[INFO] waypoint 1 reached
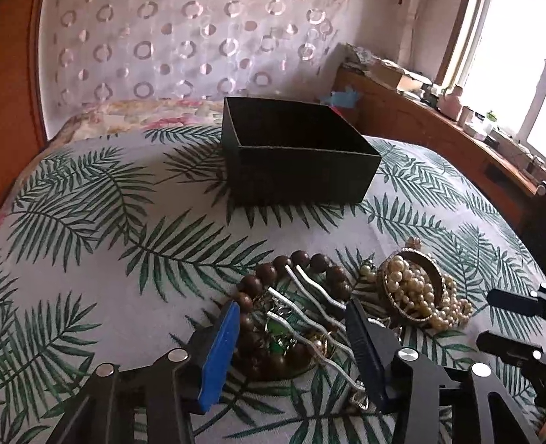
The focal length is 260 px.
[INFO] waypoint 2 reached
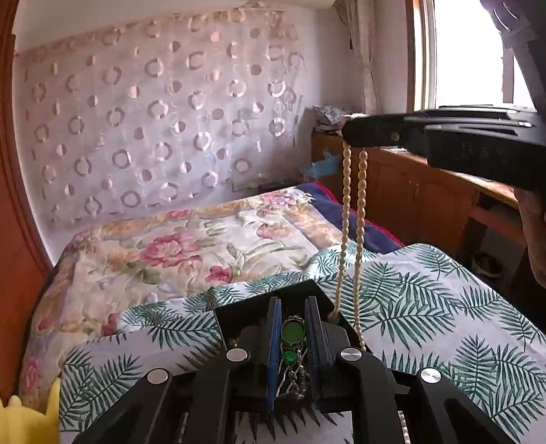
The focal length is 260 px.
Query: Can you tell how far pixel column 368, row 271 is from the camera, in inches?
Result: 15.8
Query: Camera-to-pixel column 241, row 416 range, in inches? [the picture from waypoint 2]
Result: 8.1
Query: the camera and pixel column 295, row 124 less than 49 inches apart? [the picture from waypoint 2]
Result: No
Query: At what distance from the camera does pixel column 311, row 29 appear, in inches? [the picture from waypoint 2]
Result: 70.1
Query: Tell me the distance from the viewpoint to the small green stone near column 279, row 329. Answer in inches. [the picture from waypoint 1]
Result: 5.2
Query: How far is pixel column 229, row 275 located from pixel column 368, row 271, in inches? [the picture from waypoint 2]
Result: 21.7
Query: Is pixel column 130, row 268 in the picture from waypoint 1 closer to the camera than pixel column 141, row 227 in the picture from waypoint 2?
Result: Yes
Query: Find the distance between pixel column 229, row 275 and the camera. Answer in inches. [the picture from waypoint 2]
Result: 33.5
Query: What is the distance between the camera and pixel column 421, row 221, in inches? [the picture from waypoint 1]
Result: 9.6
